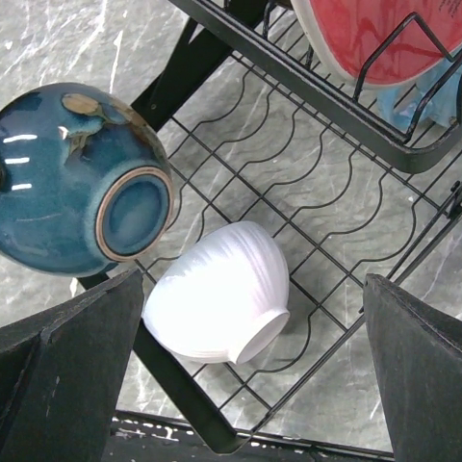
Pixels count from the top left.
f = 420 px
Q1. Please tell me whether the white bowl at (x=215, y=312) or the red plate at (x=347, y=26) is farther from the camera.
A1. The white bowl.

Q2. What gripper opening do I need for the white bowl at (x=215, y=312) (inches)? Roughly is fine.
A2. Roughly 4 inches.

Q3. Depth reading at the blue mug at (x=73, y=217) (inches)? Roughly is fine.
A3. Roughly 9 inches.

